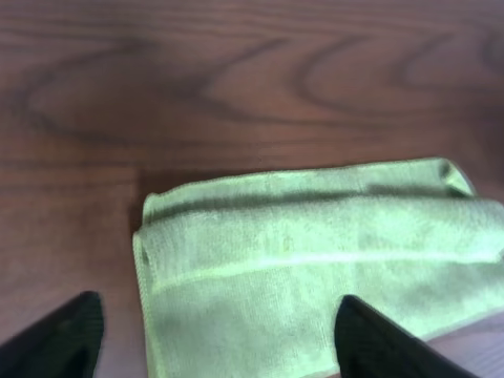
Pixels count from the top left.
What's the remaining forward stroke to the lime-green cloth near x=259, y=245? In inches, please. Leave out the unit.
4.5
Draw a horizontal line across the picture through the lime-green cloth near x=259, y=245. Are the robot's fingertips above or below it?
below
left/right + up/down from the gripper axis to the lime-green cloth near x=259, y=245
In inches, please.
1.1 right, then 2.3 down
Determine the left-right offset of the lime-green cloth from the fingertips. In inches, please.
1.1 right
